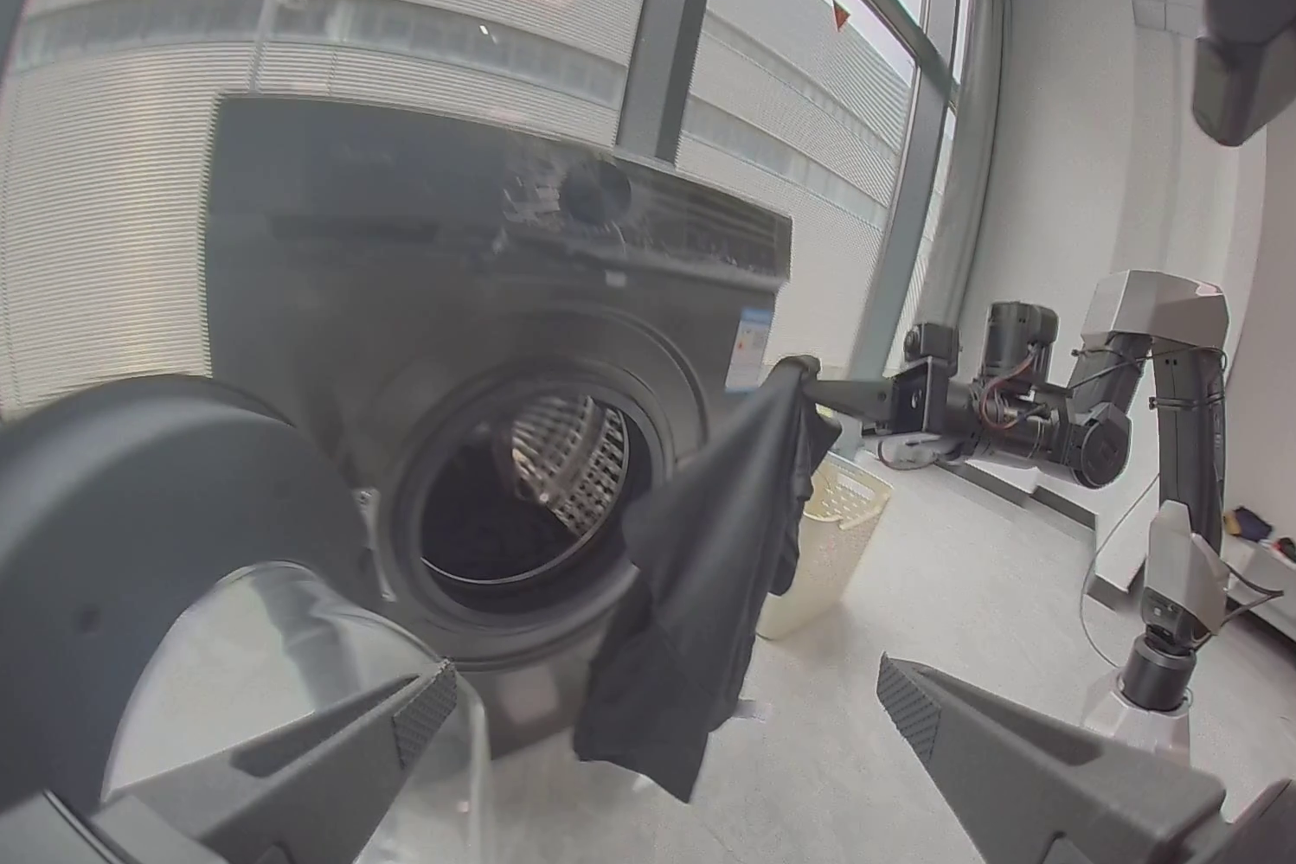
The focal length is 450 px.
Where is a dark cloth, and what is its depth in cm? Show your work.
Pixel: (712, 540)
Edge pixels: (622, 529), (776, 593)
Size in pixels = √((776 - 622)² + (593 - 529)²) = 167 px
Real size ≈ 12.9 cm
Distance from the camera = focal length × real size / size in pixels = 450 × 12.9 / 167 = 34.8 cm
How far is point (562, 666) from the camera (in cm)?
59.0
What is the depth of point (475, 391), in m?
0.374
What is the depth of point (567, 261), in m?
0.366
